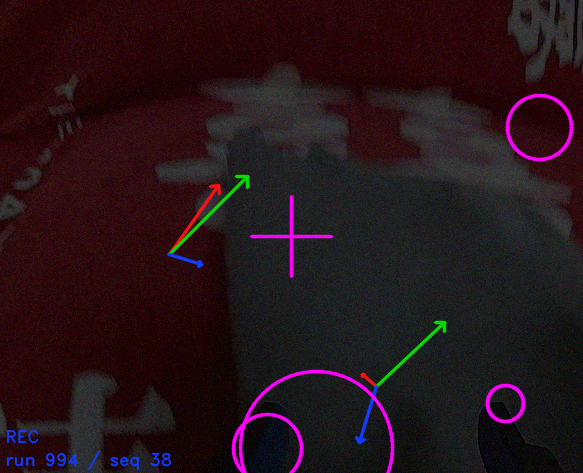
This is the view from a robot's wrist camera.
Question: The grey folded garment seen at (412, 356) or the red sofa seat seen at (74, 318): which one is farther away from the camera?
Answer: red sofa seat

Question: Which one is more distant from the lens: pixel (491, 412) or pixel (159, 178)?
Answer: pixel (159, 178)

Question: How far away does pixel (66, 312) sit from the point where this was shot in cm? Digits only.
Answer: 21.6

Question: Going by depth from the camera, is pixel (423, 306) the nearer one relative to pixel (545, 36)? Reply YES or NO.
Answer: YES.

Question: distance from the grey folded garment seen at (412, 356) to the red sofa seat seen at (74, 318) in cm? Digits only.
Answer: 19.3

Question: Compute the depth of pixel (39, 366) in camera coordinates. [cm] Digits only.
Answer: 19.0

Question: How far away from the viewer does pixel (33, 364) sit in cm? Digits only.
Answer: 19.0

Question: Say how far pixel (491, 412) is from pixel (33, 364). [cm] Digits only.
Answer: 23.2

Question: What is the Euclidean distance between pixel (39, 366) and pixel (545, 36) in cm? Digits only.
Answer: 59.9

